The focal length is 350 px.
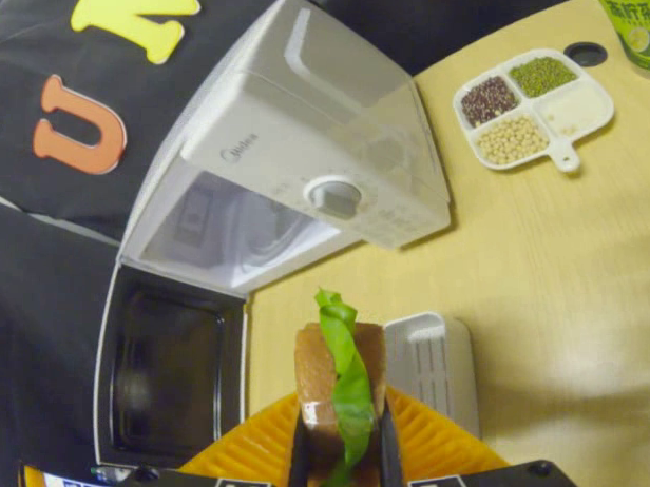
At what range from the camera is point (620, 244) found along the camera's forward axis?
0.606 feet

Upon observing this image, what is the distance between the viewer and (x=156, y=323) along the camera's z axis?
0.463m

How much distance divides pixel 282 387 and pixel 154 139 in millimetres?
676

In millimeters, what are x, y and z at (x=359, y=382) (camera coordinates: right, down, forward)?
(11, 53, 104)

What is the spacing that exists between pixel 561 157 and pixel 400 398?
0.267 meters

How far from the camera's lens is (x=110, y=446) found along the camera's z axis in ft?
1.060

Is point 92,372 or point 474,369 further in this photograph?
point 92,372

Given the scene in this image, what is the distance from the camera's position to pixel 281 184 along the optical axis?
9.35 inches

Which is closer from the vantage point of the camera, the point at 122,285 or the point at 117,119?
the point at 122,285

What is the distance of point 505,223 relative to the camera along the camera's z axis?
0.911ft

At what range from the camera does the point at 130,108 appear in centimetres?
61.1

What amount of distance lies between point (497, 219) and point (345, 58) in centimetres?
22.4

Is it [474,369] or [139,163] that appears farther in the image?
[139,163]

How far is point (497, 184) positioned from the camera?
299 mm

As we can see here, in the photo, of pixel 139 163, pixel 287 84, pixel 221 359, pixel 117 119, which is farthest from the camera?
pixel 139 163

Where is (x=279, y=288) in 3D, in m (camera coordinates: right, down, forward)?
(-0.072, 0.079, 0.524)

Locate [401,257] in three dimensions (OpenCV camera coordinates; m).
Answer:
(0.083, 0.017, 0.361)

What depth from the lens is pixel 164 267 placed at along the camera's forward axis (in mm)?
463

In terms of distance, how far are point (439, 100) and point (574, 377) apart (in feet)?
1.329

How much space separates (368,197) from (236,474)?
22.1 centimetres

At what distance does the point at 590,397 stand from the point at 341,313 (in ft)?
0.673

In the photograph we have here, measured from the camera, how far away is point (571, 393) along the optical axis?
0.171 meters

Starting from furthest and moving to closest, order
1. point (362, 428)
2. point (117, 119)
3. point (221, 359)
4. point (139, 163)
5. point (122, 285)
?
point (139, 163) > point (117, 119) > point (221, 359) > point (122, 285) > point (362, 428)
